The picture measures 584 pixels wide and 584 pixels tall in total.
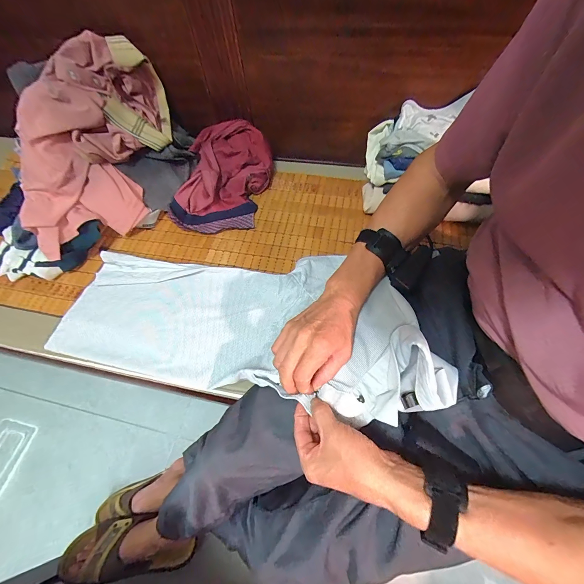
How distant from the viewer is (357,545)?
13.95 inches

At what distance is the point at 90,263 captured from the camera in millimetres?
607

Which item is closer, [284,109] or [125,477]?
[284,109]

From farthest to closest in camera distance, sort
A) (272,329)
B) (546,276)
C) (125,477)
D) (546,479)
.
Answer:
(125,477)
(272,329)
(546,479)
(546,276)

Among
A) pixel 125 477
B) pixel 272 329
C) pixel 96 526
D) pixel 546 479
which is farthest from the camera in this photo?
pixel 125 477

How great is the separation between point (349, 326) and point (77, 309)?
0.499 metres

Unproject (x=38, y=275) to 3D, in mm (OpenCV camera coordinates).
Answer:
(-491, -32, 558)

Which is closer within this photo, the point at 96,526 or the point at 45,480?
the point at 96,526

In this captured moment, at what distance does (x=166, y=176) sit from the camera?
0.652 metres

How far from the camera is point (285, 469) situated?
0.374 m

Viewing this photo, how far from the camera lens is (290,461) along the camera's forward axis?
1.216 feet

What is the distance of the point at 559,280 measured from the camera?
0.229 m

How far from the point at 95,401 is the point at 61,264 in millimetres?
491

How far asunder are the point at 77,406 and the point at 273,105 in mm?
999

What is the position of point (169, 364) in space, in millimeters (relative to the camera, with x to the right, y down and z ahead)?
(-209, 123, 489)

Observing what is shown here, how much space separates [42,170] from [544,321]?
789 millimetres

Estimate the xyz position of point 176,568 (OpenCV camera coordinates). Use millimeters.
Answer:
(-251, 600, 624)

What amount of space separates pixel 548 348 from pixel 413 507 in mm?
175

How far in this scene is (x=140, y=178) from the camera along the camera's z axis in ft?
2.046

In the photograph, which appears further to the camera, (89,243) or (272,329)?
(89,243)

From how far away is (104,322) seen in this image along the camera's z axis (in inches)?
20.45

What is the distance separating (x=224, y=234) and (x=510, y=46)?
51.6 centimetres

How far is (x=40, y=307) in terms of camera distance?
551 mm
